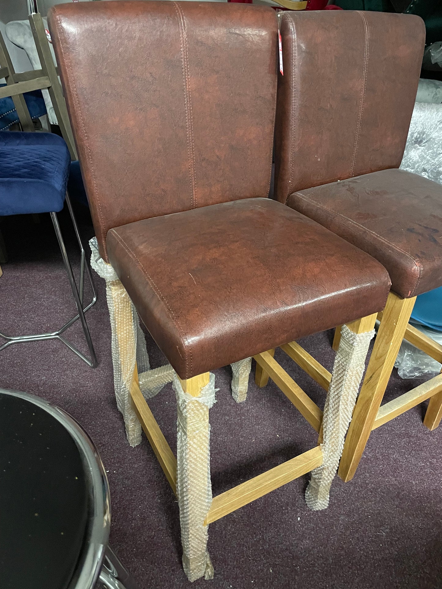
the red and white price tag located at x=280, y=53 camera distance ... 1.085 metres
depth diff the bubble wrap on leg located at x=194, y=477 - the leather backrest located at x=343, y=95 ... -0.195 metres
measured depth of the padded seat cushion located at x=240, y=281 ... 0.910 metres
